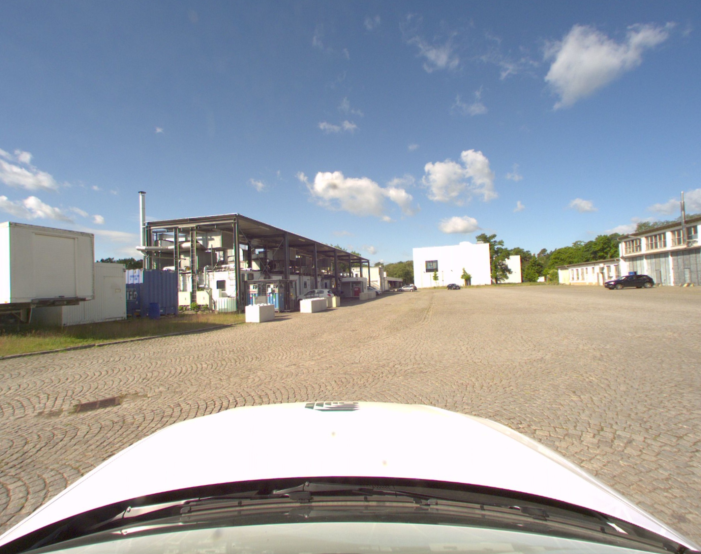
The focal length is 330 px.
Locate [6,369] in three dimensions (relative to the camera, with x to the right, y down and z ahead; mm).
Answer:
(-7847, 2077, 6856)

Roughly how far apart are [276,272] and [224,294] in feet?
34.0

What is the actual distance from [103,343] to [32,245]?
3.79m

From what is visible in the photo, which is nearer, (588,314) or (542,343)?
(542,343)

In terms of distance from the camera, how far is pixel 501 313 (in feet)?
52.8

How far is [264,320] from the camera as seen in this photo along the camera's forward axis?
1609cm

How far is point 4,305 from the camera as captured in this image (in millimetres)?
10147

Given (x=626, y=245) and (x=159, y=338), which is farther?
(x=626, y=245)

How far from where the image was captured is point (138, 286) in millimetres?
17114

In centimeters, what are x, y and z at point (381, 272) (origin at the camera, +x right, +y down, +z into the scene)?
(676, -106, 7712)

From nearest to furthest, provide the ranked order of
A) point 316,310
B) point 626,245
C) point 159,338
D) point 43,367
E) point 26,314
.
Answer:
point 43,367 < point 159,338 < point 26,314 < point 316,310 < point 626,245

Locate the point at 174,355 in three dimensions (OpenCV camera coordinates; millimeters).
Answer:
(-4642, 2034, 8229)

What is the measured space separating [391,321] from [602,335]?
778cm

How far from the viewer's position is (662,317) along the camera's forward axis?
39.1 feet

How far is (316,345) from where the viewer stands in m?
9.37

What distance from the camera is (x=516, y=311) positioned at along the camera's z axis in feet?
55.1

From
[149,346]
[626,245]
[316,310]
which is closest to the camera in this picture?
[149,346]

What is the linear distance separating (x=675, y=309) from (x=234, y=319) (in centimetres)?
1905

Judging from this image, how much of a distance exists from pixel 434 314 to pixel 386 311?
3975mm

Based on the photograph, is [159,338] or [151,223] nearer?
[159,338]

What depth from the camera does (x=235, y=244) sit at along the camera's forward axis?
73.5 ft

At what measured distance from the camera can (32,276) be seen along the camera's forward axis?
9601mm

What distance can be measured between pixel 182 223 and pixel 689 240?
5224 cm
